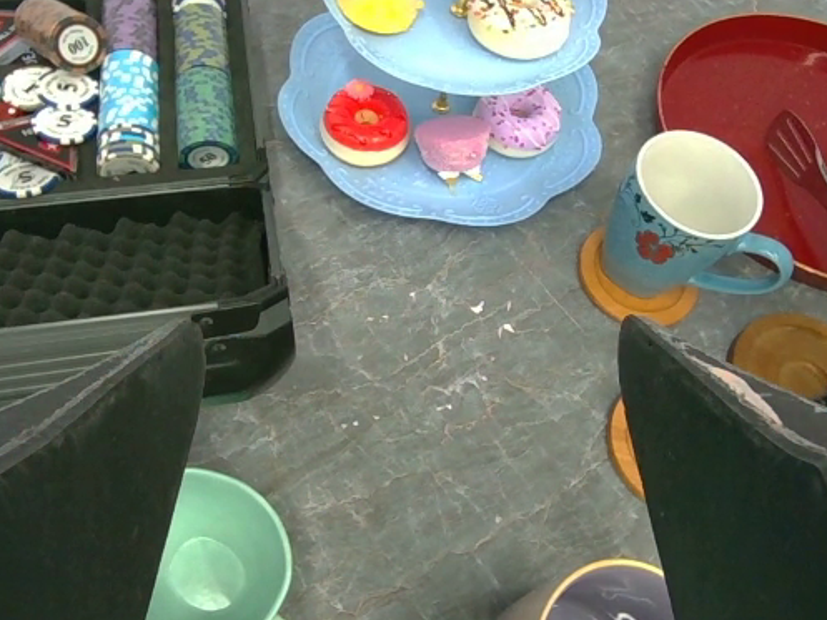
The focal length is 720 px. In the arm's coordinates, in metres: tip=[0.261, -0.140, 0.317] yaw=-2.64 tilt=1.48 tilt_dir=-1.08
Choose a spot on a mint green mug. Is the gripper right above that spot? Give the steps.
Mint green mug: pixel (227, 556)
Going straight down, the gripper lands at: (352, 587)
Offset right in the image: about -0.069 m
Offset up in the image: about 0.013 m
Image right, in the arm's axes = (cos(yaw), sin(yaw)) = (cos(-2.64), sin(-2.64)) = (-0.877, -0.481)
Image up, in the arm's axes = (-sin(yaw), cos(yaw)) = (0.481, -0.877)
Move = offset right * image right + offset up * image up = -0.069 * (-0.877, -0.481) + 0.013 * (0.481, -0.877) = (0.067, 0.022) m
Target = tip + move = (0.261, -0.140) + (0.067, 0.022) = (0.328, -0.118) m
Length of the move = sqrt(0.067^2 + 0.022^2) = 0.071 m
Lined up (within 0.02 m)? 0.071 >= 0.02, so no
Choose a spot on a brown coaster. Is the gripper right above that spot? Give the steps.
Brown coaster: pixel (599, 286)
Going straight down, the gripper lands at: (352, 587)
Offset right in the image: about 0.167 m
Offset up in the image: about 0.199 m
Image right, in the arm's axes = (cos(yaw), sin(yaw)) = (cos(-2.64), sin(-2.64)) = (-0.877, -0.481)
Image up, in the arm's axes = (-sin(yaw), cos(yaw)) = (0.481, -0.877)
Move = offset right * image right + offset up * image up = 0.167 * (-0.877, -0.481) + 0.199 * (0.481, -0.877) = (-0.051, -0.255) m
Target = tip + move = (0.261, -0.140) + (-0.051, -0.255) = (0.210, -0.395) m
Length of the move = sqrt((-0.051)^2 + (-0.255)^2) = 0.260 m
Lined up (within 0.02 m)? 0.260 >= 0.02, so no
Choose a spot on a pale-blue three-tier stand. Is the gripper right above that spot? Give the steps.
Pale-blue three-tier stand: pixel (428, 62)
Going straight down, the gripper lands at: (352, 587)
Offset right in the image: about 0.031 m
Offset up in the image: about 0.298 m
Image right, in the arm's axes = (cos(yaw), sin(yaw)) = (cos(-2.64), sin(-2.64)) = (-0.877, -0.481)
Image up, in the arm's axes = (-sin(yaw), cos(yaw)) = (0.481, -0.877)
Move = offset right * image right + offset up * image up = 0.031 * (-0.877, -0.481) + 0.298 * (0.481, -0.877) = (0.116, -0.276) m
Target = tip + move = (0.261, -0.140) + (0.116, -0.276) = (0.377, -0.416) m
Length of the move = sqrt(0.116^2 + (-0.276)^2) = 0.299 m
Lined up (within 0.02 m)? 0.299 >= 0.02, so no
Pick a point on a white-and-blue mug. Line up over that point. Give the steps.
White-and-blue mug: pixel (658, 243)
Going straight down, the gripper lands at: (352, 587)
Offset right in the image: about 0.175 m
Offset up in the image: about 0.182 m
Image right, in the arm's axes = (cos(yaw), sin(yaw)) = (cos(-2.64), sin(-2.64)) = (-0.877, -0.481)
Image up, in the arm's axes = (-sin(yaw), cos(yaw)) = (0.481, -0.877)
Move = offset right * image right + offset up * image up = 0.175 * (-0.877, -0.481) + 0.182 * (0.481, -0.877) = (-0.066, -0.244) m
Target = tip + move = (0.261, -0.140) + (-0.066, -0.244) = (0.195, -0.384) m
Length of the move = sqrt((-0.066)^2 + (-0.244)^2) = 0.253 m
Lined up to begin with (within 0.02 m)? 0.253 >= 0.02, so no
